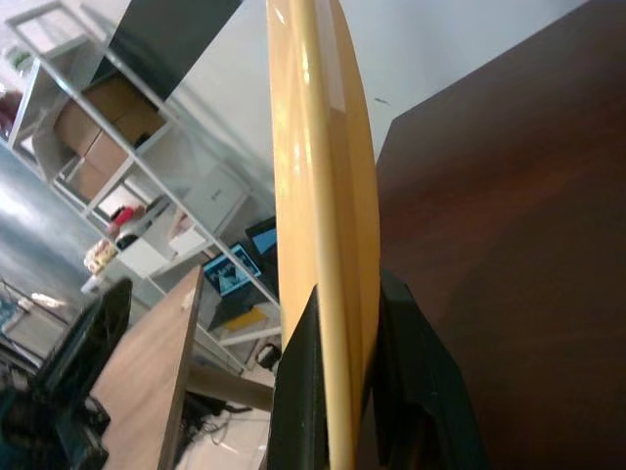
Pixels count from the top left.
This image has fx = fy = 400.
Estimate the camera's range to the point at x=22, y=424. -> 22.6 cm.
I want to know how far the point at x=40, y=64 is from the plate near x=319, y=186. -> 129.8 cm.
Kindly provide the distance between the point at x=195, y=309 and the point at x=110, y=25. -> 99.7 cm.
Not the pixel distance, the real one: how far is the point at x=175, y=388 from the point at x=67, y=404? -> 23.4 cm.
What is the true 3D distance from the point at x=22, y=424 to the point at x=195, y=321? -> 40.6 cm.
